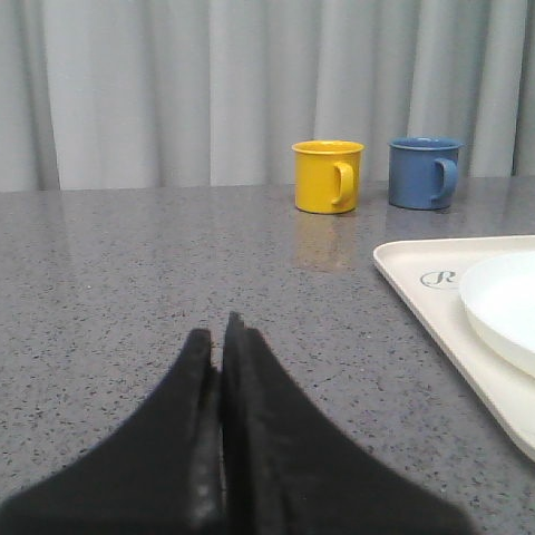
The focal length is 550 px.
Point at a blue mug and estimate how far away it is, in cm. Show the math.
Position in the image: (422, 162)
Edge pixels: (389, 173), (457, 173)
Size in the image = 457 - 389 = 68 px
Physical size ≈ 7.2 cm
Distance from the camera = focal length * physical size / size in the image = 550 * 7.2 / 68 = 58.2 cm
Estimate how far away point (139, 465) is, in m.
0.067
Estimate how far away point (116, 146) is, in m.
0.701
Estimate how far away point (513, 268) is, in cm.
38.3
